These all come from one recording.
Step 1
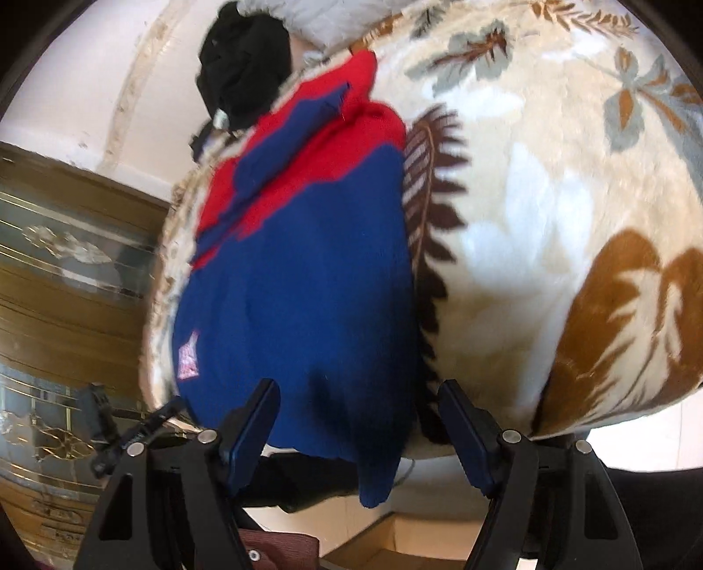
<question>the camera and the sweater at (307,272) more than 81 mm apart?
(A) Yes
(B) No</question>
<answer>A</answer>
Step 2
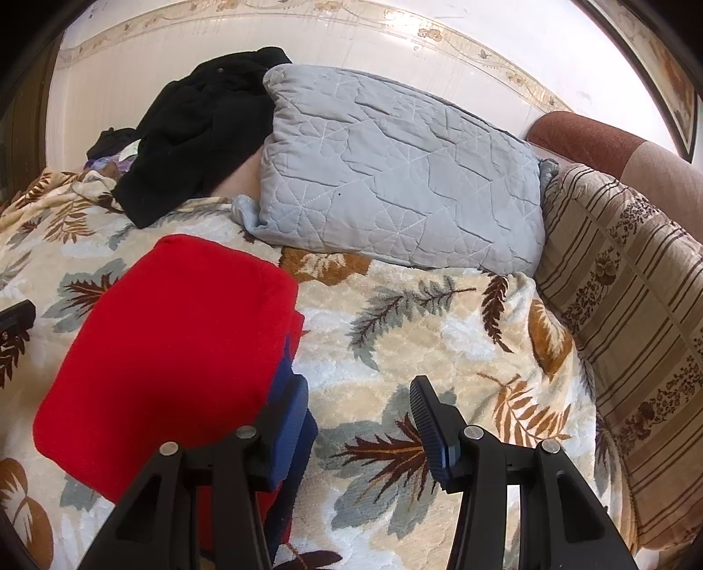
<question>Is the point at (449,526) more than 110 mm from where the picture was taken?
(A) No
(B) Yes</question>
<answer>B</answer>
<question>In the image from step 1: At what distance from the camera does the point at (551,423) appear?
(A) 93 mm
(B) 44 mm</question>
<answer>A</answer>
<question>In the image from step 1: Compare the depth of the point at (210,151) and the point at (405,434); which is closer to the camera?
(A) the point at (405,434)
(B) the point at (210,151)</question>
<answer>A</answer>
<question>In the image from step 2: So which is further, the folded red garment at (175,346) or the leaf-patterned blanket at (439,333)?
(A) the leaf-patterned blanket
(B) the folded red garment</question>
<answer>A</answer>
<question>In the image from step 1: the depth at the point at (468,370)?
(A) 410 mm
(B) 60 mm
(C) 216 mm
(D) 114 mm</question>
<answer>D</answer>
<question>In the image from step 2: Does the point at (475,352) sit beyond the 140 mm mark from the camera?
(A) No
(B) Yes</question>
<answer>B</answer>
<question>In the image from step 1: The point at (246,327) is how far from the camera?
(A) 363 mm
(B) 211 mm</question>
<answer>B</answer>
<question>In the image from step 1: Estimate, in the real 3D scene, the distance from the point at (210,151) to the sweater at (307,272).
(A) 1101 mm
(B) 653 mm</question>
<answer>B</answer>
